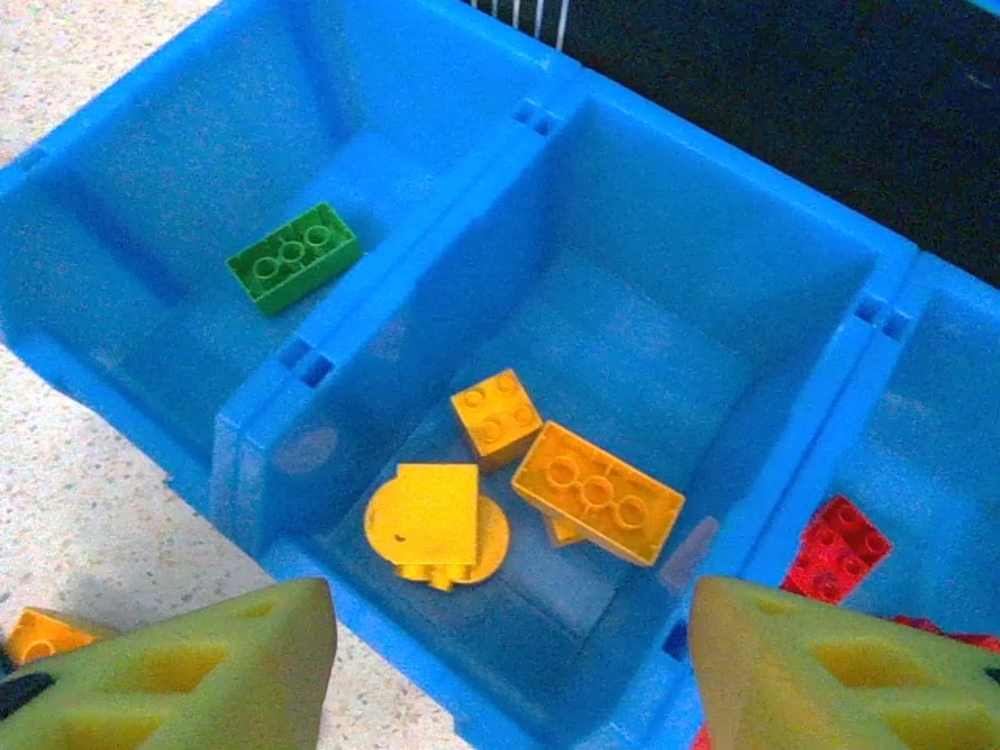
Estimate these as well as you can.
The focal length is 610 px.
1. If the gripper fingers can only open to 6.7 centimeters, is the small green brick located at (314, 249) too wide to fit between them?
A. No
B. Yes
A.
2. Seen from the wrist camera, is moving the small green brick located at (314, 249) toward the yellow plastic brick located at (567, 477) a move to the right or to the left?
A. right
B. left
A.
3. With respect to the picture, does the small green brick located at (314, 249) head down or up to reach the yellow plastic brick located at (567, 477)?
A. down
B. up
A.
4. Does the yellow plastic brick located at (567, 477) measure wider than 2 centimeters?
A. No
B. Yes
B.
